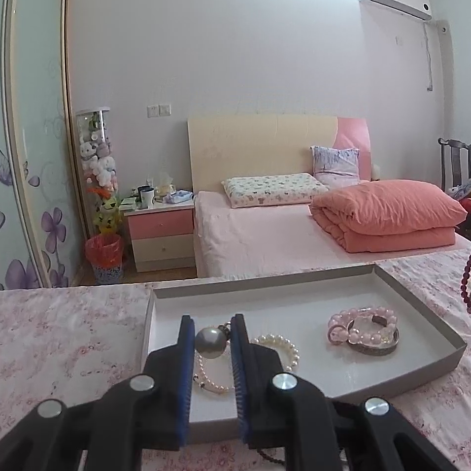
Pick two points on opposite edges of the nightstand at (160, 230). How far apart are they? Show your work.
Real span ≈ 46.8 cm
Endpoints: (158, 203), (164, 269)
Span in pixels = √((164 - 158)² + (269 - 203)²) = 66 px
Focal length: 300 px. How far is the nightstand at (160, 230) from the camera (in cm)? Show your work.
Depth = focal length · real span / span in pixels = 300 · 46.8 / 66 = 212.7 cm
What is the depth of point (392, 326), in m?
0.295
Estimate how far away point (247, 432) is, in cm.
6.3
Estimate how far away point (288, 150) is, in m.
2.181
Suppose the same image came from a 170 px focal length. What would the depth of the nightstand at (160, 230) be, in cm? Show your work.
Depth = focal length · real span / span in pixels = 170 · 46.8 / 66 = 120.5 cm
